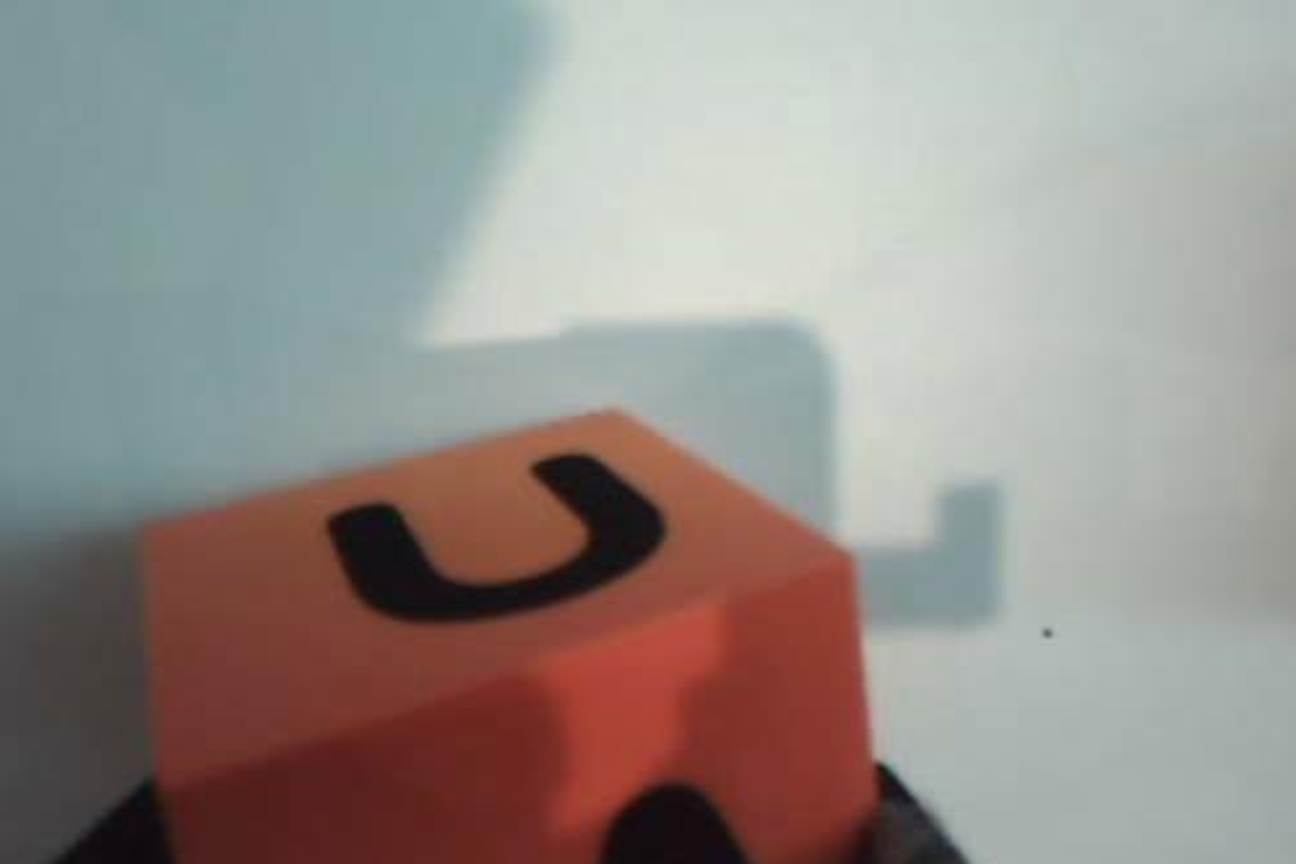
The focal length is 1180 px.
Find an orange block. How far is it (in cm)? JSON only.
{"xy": [493, 690], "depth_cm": 7.8}
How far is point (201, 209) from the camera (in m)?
0.128
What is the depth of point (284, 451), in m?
0.135
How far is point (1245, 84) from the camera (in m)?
0.134
